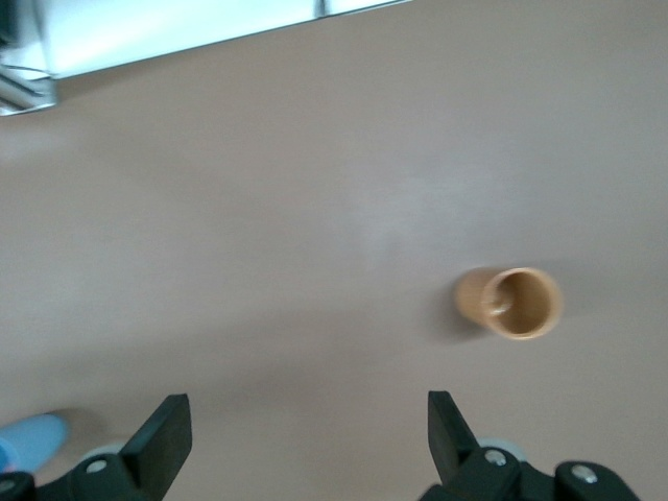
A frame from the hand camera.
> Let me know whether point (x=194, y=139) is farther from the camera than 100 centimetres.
nope
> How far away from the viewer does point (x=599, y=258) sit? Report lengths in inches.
22.0 inches, roughly.
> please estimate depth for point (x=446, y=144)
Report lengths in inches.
22.3 inches or so.
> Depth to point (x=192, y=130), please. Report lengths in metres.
Point (x=192, y=130) sits about 0.581 metres away.
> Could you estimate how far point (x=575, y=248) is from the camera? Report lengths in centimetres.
It's roughly 56.1 centimetres from the lens.
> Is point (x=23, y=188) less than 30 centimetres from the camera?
nope
